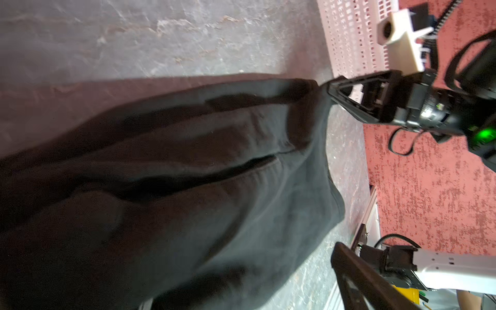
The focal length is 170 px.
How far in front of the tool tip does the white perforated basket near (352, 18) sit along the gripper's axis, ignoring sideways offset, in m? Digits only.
0.342
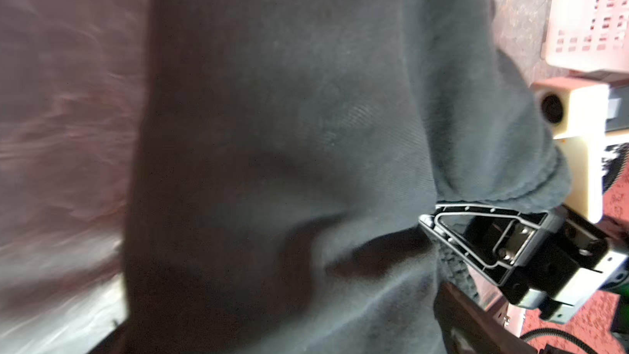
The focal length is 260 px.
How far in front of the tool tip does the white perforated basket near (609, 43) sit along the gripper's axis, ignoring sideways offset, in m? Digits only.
0.261
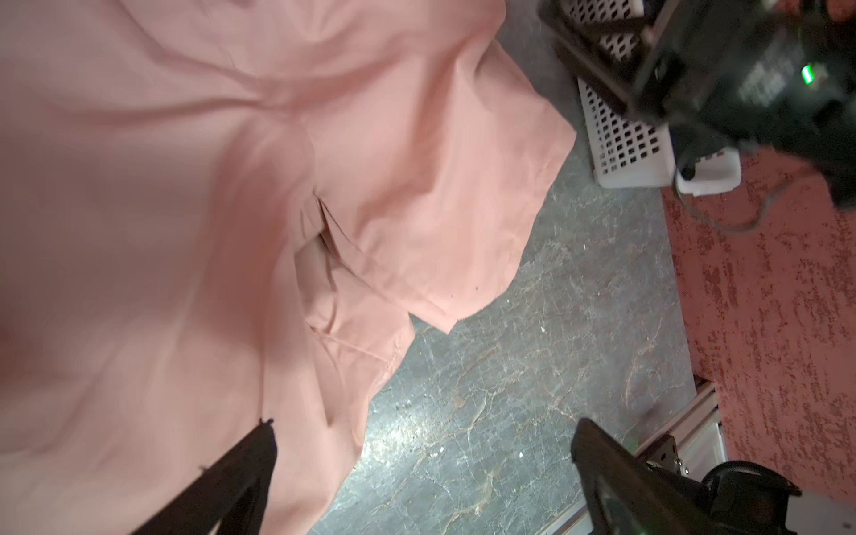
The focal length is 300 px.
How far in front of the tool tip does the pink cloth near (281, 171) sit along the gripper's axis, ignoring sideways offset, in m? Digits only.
0.141
